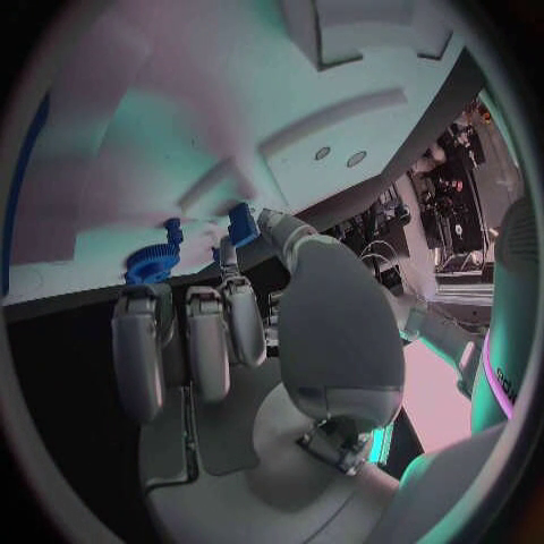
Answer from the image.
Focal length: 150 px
For my depth test, please say which of point (376, 144) and point (138, 194) is the farther object.

Point (376, 144)

What distance is there between point (376, 144) and point (349, 134)?

Approximately 2.0 inches

depth from camera for point (398, 214)

Approximately 40.8 inches

point (349, 134) further than 5 inches from cam
Answer yes or no.

No

